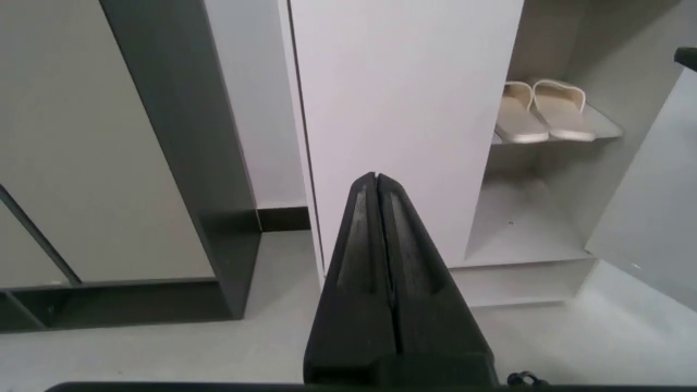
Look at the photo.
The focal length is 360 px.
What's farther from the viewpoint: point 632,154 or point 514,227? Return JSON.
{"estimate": "point 514,227"}
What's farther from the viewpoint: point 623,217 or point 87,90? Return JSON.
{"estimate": "point 623,217"}
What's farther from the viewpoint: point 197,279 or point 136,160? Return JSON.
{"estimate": "point 197,279"}
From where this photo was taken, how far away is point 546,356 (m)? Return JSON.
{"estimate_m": 0.672}
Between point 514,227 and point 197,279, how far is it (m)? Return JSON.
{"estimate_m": 0.629}
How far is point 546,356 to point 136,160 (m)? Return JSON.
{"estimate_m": 0.783}
